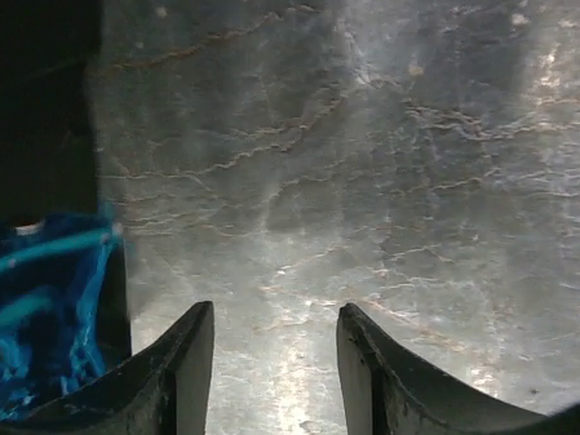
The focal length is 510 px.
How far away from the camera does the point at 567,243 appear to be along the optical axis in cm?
14.3

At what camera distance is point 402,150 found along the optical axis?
0.14m

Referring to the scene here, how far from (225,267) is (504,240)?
93mm

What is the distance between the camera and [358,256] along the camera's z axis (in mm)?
164

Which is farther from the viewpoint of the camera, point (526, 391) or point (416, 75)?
point (526, 391)

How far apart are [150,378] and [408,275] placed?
3.84 inches

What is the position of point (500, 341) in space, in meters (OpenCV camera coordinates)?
(0.068, 0.040, 0.163)

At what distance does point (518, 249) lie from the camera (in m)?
0.15

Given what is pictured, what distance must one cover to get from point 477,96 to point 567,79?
2.1cm

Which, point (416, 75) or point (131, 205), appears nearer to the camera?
point (416, 75)

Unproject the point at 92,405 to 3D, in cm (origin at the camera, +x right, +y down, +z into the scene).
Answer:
(-3.0, 2.9, 7.5)

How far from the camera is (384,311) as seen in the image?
170mm

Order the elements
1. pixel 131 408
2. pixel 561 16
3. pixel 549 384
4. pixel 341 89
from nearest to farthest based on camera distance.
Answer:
pixel 131 408 < pixel 561 16 < pixel 341 89 < pixel 549 384

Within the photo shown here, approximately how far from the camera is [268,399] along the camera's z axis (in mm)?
207

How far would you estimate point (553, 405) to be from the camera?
16.7 cm

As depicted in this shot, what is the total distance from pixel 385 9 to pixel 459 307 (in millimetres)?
92

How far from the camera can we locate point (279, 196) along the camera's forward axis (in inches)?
6.43

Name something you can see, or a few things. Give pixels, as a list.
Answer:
- blue latch [0, 318]
